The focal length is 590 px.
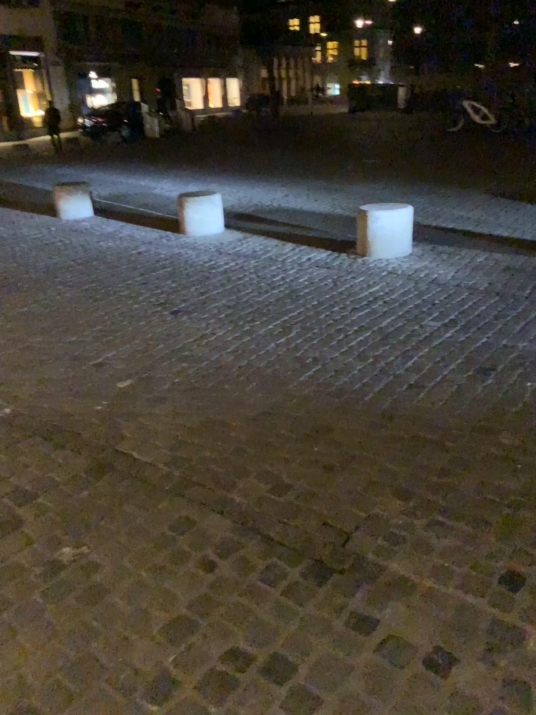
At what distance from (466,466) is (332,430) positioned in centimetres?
59

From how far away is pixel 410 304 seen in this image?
4.16 metres

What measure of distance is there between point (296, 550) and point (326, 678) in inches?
19.6

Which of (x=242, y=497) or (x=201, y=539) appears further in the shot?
(x=242, y=497)

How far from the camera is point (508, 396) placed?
2.85 m

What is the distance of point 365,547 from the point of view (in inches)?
78.8

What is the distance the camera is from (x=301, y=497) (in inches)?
89.1

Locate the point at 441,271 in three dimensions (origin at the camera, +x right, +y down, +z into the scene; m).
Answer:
(1.47, -0.66, 5.00)

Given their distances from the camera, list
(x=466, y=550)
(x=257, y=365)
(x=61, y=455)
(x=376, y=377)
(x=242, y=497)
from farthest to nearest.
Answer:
1. (x=257, y=365)
2. (x=376, y=377)
3. (x=61, y=455)
4. (x=242, y=497)
5. (x=466, y=550)

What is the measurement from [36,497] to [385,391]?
1.67m

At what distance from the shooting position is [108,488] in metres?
2.36

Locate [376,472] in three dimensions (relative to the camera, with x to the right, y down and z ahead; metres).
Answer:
(0.44, 0.49, 2.38)

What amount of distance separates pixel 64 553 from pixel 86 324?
229cm

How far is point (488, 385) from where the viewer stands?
296cm

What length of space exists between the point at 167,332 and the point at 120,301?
0.81 meters

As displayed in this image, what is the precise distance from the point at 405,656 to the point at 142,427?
159cm

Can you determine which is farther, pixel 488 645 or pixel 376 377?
pixel 376 377

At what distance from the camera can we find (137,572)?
1.92 m

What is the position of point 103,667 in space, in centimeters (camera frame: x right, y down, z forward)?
(-44, 86, 160)

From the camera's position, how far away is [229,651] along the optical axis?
1634 millimetres

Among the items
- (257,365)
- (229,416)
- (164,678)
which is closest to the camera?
(164,678)

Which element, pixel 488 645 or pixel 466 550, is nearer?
pixel 488 645

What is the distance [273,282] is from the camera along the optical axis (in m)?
4.78
